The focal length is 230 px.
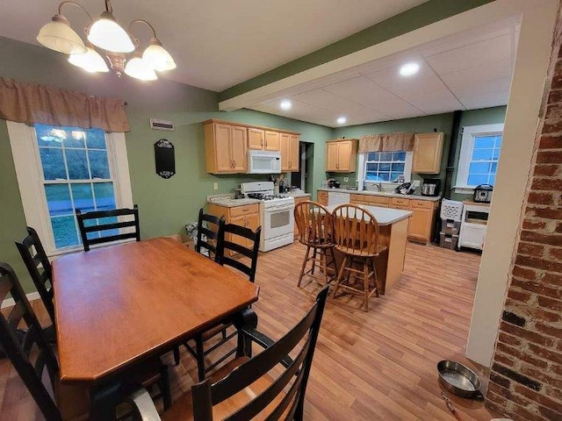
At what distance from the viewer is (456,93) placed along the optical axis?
10.9 ft

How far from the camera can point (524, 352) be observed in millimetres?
1261

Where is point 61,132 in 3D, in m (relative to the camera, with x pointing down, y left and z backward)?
(-0.86, 2.43, -2.56)

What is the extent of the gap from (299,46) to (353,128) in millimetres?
3970

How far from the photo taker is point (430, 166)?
457 centimetres

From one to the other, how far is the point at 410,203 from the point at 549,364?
364cm

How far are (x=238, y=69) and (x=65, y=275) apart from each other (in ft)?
8.79

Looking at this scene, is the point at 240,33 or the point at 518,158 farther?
the point at 240,33

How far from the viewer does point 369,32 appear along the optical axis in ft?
6.48

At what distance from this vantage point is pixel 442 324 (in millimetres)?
2174

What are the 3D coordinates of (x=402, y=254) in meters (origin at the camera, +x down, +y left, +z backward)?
(0.56, -1.54, -2.94)

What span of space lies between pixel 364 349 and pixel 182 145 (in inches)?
133

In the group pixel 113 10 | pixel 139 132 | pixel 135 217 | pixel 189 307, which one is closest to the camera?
pixel 189 307

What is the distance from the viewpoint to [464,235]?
400 cm

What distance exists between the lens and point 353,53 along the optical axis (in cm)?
208

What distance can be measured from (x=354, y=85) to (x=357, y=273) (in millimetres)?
2410

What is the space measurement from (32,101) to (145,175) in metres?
1.20

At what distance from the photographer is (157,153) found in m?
3.18

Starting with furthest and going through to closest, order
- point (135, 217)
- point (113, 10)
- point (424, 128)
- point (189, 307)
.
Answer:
point (424, 128), point (135, 217), point (113, 10), point (189, 307)

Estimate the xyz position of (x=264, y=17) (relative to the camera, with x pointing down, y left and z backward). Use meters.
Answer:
(-1.56, 0.13, -1.86)

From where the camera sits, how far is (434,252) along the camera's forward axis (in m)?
4.06

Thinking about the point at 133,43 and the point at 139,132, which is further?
the point at 139,132

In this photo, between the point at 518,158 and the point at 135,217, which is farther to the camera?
the point at 135,217
